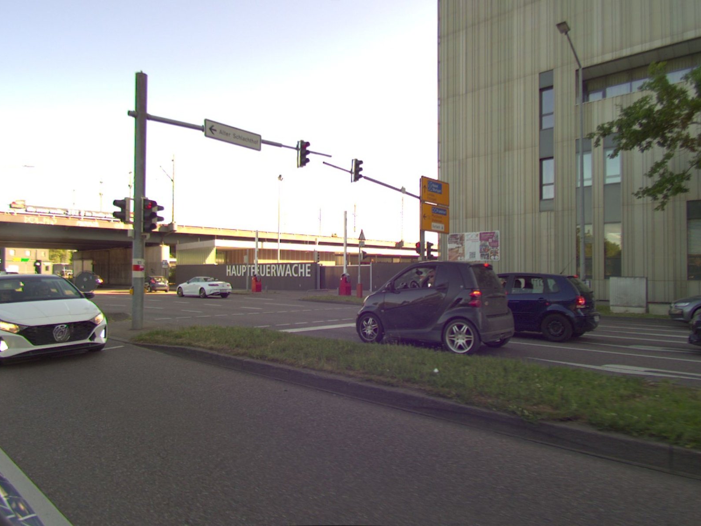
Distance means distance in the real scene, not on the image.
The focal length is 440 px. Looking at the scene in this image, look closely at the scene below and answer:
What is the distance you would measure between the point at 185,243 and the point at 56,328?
5037cm

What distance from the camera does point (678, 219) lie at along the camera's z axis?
831 inches

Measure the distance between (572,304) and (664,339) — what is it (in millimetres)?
2430

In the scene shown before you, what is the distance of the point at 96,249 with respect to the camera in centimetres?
6305

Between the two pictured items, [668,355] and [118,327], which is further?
[118,327]

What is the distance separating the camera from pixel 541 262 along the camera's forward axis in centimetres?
2500

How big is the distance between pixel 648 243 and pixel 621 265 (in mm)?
1539

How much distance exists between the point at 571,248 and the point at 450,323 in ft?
65.1

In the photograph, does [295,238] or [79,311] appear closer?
[79,311]

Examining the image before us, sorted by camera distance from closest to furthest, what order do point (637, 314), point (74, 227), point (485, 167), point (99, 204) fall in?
point (637, 314) < point (485, 167) < point (74, 227) < point (99, 204)

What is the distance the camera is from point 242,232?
5853 cm

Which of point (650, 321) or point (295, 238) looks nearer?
point (650, 321)

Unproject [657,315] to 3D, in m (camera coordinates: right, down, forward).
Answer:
(10.34, 1.72, 15.05)

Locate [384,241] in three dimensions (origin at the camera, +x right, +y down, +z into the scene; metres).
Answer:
(6.16, -3.83, 79.95)

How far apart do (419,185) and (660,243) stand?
11.9 meters

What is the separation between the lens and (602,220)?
23.1 m

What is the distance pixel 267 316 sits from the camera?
1429 centimetres

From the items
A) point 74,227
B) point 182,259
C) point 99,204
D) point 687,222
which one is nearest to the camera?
point 687,222

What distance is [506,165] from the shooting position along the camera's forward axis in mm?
26368

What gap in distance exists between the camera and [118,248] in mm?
59969

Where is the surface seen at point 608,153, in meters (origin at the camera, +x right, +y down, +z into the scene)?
(10.85, -4.49, 18.68)

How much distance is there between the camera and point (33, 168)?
35733 millimetres

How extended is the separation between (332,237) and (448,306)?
64.2m
